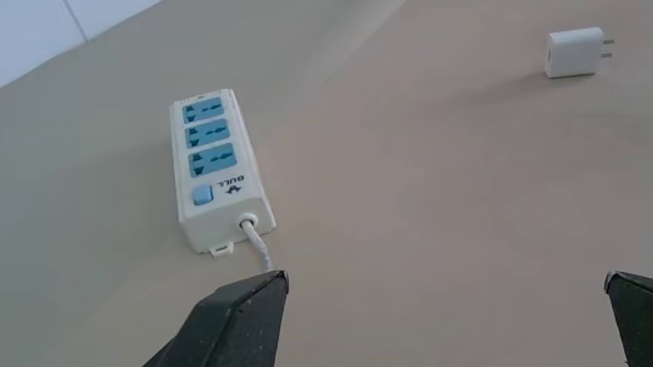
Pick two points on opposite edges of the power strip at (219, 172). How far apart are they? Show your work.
Actual size ≈ 5.4 cm
Edges: (176, 186), (255, 161)
Size in pixels = √((255 - 176)² + (186 - 161)²) = 83 px
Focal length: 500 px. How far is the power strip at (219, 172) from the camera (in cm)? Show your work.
Depth = focal length × actual size / size in pixels = 500 × 5.4 / 83 = 32.5 cm
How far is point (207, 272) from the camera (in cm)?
31.4
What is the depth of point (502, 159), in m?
0.365
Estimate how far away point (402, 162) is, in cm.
37.4
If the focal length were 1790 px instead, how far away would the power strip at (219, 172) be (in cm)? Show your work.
Depth = focal length × actual size / size in pixels = 1790 × 5.4 / 83 = 116.5 cm
